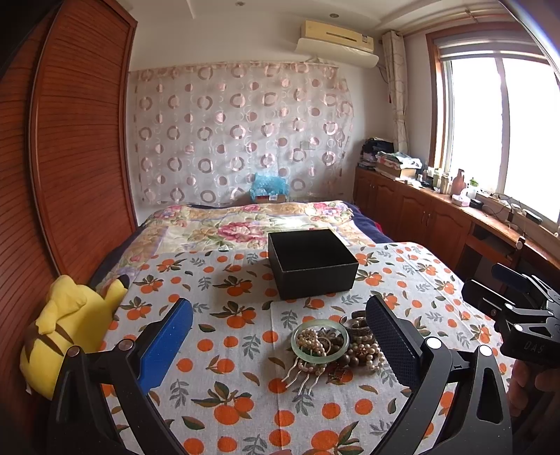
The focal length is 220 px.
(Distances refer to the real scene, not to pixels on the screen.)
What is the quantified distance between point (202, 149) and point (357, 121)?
166.8cm

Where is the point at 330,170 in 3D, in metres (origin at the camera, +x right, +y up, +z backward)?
(0.543, 0.720, -2.175)

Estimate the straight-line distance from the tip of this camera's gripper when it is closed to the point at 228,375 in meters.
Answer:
0.16

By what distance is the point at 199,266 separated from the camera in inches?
15.76

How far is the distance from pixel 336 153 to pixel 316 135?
286 mm

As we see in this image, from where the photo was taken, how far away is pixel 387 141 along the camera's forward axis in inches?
75.10

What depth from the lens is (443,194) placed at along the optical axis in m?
1.31

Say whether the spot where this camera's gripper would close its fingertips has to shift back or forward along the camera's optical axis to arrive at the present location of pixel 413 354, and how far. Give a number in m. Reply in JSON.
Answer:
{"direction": "back", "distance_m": 0.072}

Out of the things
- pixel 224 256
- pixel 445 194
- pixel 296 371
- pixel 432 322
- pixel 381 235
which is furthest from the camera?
pixel 445 194

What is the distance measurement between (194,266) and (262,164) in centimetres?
187.0

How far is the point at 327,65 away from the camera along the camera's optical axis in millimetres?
1666

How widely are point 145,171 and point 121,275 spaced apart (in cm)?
166.3

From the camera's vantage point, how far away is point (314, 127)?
1.96 meters

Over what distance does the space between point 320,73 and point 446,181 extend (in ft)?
5.23

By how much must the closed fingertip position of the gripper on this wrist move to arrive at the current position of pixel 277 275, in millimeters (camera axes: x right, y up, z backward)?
(-3, -26, -214)

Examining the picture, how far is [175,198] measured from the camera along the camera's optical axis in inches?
79.67

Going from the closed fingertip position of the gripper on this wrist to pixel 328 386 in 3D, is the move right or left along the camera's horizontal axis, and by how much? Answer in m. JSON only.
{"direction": "right", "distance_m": 0.056}

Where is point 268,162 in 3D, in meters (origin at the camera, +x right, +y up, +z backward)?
(-0.112, 0.764, -2.096)

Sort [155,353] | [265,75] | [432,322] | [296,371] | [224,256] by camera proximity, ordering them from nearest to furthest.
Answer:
[155,353] < [296,371] < [432,322] < [224,256] < [265,75]

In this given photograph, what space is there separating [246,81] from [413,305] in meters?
2.17

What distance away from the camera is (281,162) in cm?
211.3

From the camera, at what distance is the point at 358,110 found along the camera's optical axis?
1.95 m

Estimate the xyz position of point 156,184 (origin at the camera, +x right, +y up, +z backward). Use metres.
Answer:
(-1.266, 0.552, -1.913)

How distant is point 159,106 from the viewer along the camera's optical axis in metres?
1.57

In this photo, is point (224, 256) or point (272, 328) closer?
point (272, 328)

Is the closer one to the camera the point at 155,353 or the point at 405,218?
the point at 155,353

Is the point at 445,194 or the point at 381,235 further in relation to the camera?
the point at 445,194
